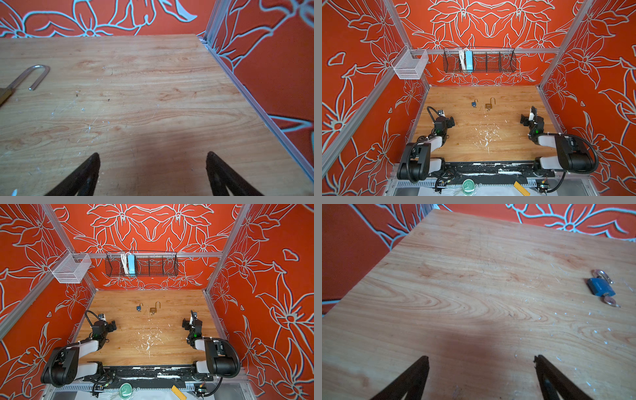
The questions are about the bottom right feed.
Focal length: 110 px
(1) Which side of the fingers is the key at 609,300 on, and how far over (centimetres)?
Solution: 25.1 cm right.
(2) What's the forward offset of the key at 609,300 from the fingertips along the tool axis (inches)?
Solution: 4.9 in.
